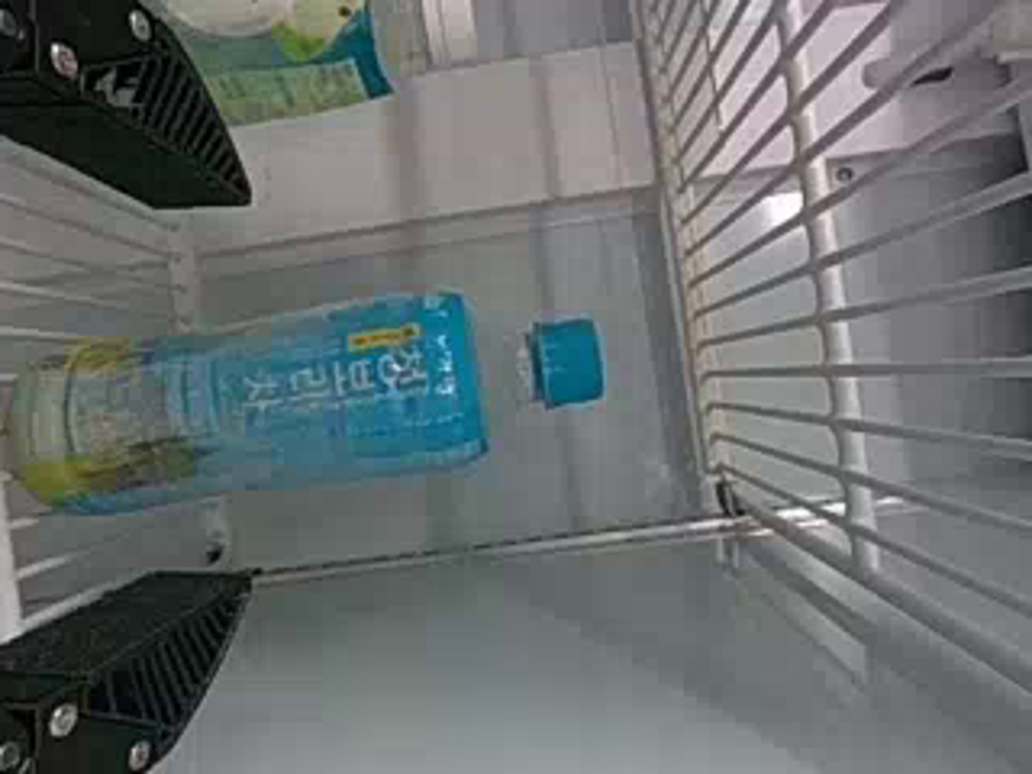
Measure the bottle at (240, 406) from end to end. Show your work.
True size: about 16.0 cm
Endpoints: (12, 436), (479, 375)
Size in pixels = sqrt((479 - 12)^2 + (436 - 375)^2) = 471 px
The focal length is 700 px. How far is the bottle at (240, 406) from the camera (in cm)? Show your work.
Depth = focal length * true size / size in pixels = 700 * 16.0 / 471 = 23.8 cm
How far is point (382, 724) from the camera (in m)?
0.194
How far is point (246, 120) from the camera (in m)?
0.266
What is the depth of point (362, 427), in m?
0.234
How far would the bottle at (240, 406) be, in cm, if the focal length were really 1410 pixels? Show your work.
Depth = focal length * true size / size in pixels = 1410 * 16.0 / 471 = 47.9 cm
